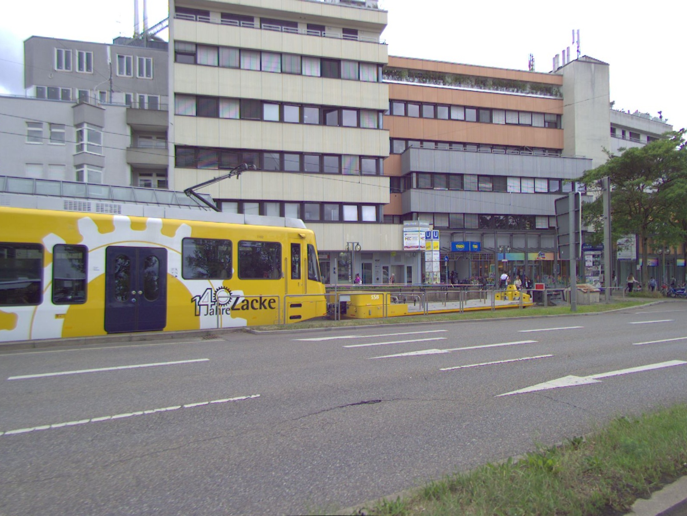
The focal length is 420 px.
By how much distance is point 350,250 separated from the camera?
108 ft

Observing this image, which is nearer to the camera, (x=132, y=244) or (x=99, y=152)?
(x=132, y=244)

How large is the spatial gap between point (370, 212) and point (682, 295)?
23.6 meters

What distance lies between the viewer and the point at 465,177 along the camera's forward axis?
141ft

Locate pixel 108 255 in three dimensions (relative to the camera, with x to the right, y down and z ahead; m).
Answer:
(-6.24, -0.07, 11.15)

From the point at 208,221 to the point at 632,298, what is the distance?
84.9 ft

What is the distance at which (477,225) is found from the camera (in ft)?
142

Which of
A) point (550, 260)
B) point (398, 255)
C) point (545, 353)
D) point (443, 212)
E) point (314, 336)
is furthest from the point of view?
point (550, 260)

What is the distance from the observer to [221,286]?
1279 centimetres

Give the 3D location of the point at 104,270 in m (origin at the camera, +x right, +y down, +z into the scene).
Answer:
(-6.31, 0.32, 11.06)

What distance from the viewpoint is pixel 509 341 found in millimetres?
9661

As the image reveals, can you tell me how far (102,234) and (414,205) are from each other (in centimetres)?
3318

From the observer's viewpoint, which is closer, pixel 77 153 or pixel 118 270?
pixel 118 270

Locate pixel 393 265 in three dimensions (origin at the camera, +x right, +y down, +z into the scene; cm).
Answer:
(460, 62, 3925)

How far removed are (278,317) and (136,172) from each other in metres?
25.3

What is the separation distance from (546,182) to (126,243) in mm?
44333

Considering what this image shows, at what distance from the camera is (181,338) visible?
34.5 feet

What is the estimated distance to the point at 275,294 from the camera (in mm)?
13351

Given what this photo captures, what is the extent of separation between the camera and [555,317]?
16.2m

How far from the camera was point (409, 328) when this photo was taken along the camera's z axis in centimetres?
1232

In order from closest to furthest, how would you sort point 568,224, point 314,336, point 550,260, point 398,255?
1. point 314,336
2. point 568,224
3. point 398,255
4. point 550,260

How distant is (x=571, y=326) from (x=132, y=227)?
12943mm

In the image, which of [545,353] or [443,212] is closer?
[545,353]
